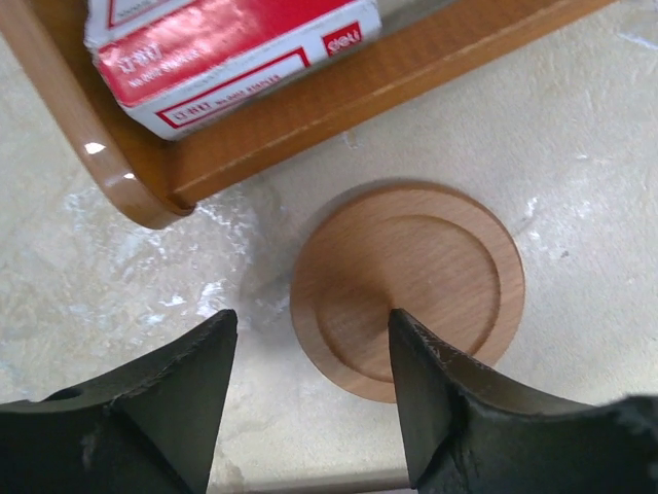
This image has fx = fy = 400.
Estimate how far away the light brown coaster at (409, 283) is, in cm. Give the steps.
Physical size ≈ 8.9 cm
Edge pixels: (292, 326), (514, 243)
Apparent size = sqrt((514 - 292)^2 + (326 - 243)^2) = 237 px
Depth = focal length * physical size / apparent size = 400 * 8.9 / 237 = 15.0 cm
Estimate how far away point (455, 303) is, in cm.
15.4
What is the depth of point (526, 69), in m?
0.134
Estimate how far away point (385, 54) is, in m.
0.114
